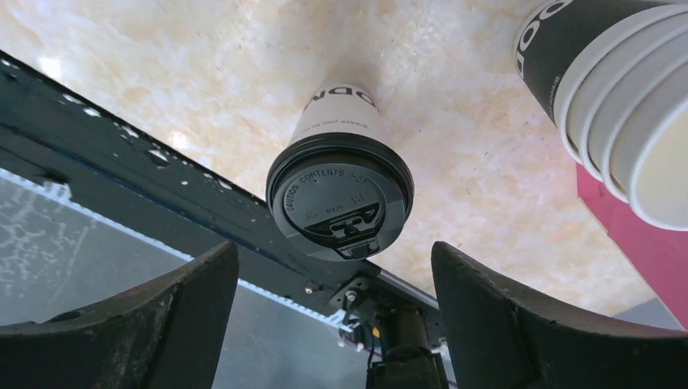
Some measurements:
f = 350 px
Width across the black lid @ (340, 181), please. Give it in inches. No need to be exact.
3 in
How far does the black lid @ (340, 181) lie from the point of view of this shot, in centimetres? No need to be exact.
19 cm
